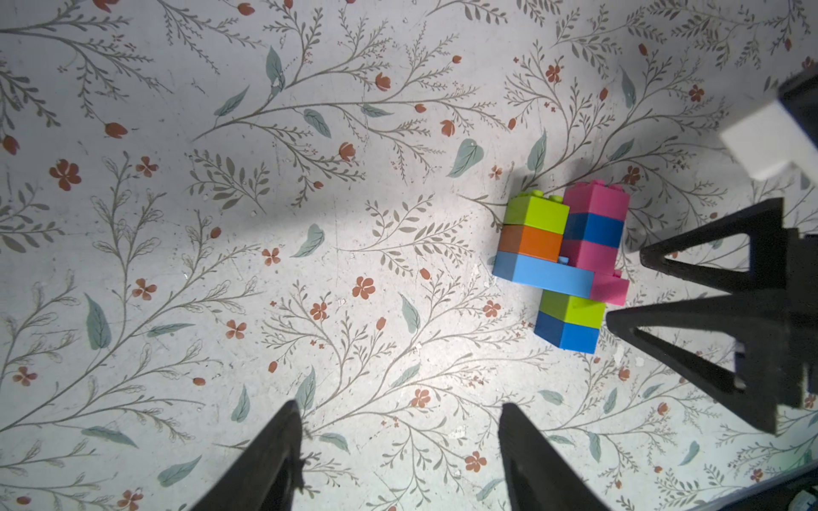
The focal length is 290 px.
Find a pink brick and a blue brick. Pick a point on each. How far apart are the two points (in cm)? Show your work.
Pink brick: pixel (597, 199), depth ≈ 20.7 cm
Blue brick: pixel (541, 274), depth ≈ 20.4 cm
Difference across the image ≈ 6.6 cm
Depth difference = 20.7 - 20.4 = 0.3 cm
Total distance = √(difference across the image² + depth difference²) = √(6.6² + 0.3²) = 6.6 cm
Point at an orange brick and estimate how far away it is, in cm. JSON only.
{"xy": [524, 240], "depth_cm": 20.0}
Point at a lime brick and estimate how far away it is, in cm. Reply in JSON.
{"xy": [572, 309], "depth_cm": 21.1}
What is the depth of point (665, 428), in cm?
27.3
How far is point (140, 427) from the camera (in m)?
0.197
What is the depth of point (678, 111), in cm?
24.8
